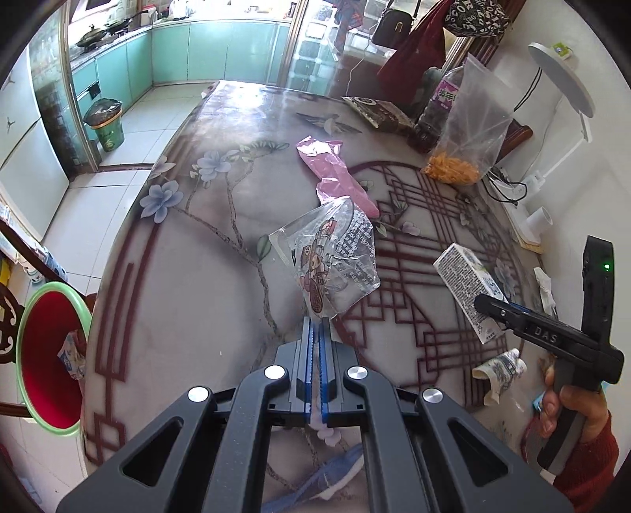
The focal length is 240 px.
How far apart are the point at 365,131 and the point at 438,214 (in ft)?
0.737

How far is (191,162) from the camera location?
0.946 feet

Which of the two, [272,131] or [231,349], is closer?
[231,349]

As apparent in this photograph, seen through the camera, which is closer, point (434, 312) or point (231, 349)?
point (231, 349)

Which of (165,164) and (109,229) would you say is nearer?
(165,164)

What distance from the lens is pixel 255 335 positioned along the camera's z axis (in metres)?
0.216

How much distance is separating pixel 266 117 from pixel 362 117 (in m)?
0.225

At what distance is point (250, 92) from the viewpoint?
41.4cm

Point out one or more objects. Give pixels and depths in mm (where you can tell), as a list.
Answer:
- pink wrapper (335,173): 299 mm
- table (189,284): 219 mm
- clear printed wrapper (333,260)
- red bin (47,355)

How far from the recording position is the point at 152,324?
0.624 feet

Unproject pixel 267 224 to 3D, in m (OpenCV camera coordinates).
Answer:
(-0.056, -0.047, 0.273)

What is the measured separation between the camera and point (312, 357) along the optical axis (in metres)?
0.091

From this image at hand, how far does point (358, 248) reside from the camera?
0.124 m

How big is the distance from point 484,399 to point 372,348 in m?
0.200

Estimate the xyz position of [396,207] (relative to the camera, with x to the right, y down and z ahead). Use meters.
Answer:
(0.122, -0.089, 0.348)

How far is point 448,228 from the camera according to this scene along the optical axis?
1.197 feet

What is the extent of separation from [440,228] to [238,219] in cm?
30.6

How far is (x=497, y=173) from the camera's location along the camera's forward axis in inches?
22.81
